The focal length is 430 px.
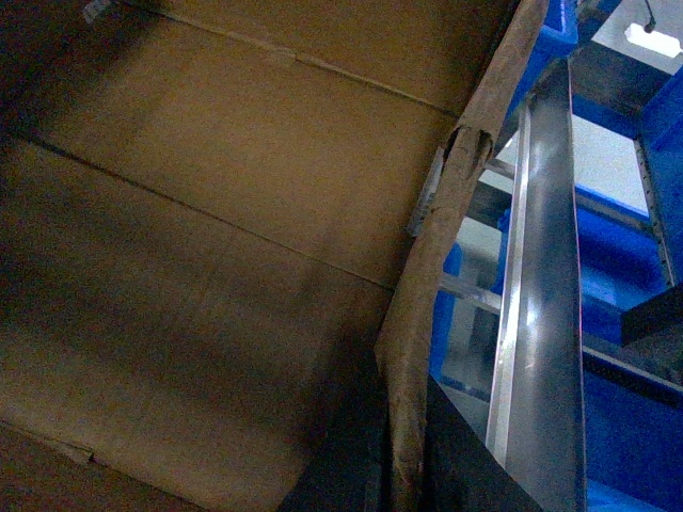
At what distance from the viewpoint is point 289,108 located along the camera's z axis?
1.000 feet

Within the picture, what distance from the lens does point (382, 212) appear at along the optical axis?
0.28 m

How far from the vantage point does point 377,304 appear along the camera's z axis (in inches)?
10.35

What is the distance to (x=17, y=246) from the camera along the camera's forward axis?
0.25 meters

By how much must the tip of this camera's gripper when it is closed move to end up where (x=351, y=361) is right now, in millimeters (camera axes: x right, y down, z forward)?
(-8, 33, 147)

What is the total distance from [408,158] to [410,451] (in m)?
0.25

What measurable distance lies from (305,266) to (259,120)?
115 mm

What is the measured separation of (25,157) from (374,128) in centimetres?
23.2

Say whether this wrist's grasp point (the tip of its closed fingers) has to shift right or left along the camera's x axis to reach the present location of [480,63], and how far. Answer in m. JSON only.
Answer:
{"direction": "right", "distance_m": 0.083}

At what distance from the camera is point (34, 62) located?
0.996ft

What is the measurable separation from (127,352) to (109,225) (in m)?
0.08

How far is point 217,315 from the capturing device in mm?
248

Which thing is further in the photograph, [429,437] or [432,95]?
[432,95]

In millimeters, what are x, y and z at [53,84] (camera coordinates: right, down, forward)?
(-210, -129, 301)

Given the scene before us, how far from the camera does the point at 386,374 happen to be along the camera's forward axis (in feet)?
0.27

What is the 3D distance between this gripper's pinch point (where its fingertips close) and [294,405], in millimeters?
151

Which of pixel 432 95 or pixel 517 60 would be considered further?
pixel 432 95

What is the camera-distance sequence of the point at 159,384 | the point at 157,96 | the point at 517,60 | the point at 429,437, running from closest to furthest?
the point at 429,437, the point at 517,60, the point at 159,384, the point at 157,96

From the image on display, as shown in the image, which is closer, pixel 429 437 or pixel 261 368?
pixel 429 437

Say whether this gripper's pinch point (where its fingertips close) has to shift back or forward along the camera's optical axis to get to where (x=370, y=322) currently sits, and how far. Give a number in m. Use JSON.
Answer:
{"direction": "forward", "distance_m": 0.157}

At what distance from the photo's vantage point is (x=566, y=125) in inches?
18.92

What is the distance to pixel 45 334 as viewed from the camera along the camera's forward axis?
0.774 ft

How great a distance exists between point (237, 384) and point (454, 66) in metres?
0.26

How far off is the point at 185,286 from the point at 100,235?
6.4cm

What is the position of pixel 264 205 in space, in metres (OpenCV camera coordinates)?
(-0.055, -0.039, 0.277)

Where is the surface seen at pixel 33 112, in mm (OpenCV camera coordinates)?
(-217, -105, 291)

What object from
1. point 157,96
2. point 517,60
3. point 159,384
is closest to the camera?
point 517,60
